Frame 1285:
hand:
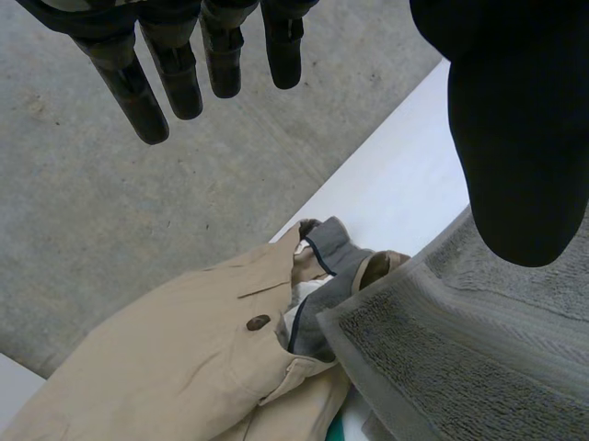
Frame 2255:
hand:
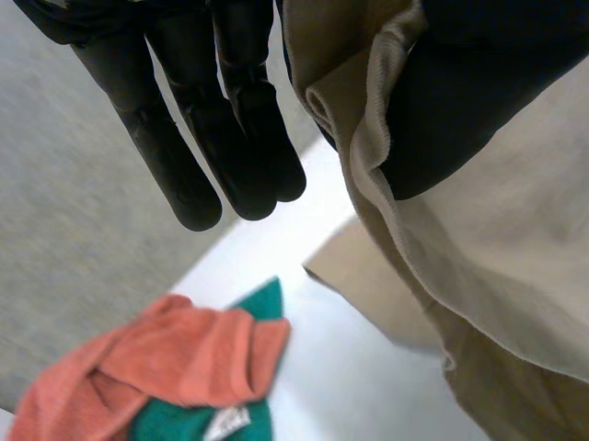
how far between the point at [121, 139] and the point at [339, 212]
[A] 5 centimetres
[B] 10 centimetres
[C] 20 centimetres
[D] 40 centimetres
D
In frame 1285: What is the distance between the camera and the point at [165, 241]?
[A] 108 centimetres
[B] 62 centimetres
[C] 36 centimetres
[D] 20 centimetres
B
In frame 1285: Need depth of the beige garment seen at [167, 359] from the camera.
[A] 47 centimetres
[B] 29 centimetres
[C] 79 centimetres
B
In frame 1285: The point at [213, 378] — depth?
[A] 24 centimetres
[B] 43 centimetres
A
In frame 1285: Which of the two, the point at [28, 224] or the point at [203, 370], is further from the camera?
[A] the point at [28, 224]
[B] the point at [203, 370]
A
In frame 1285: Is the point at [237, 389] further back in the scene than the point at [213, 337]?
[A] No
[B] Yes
A
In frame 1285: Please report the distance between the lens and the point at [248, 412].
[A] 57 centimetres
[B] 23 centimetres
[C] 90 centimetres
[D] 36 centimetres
B
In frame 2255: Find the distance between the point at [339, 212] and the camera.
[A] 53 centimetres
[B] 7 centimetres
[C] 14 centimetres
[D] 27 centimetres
A
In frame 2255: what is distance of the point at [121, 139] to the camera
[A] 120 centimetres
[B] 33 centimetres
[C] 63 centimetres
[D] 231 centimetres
C
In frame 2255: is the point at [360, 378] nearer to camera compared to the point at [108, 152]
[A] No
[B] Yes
B
